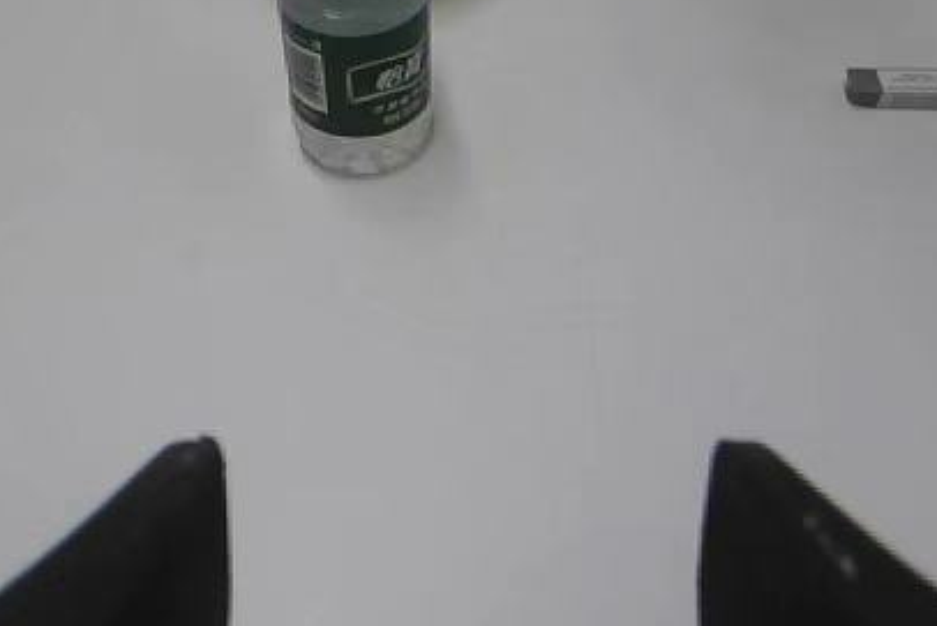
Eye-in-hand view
Is the eraser less than 60 cm from where the fingers end? Write 1 for yes and 0 for no. 1
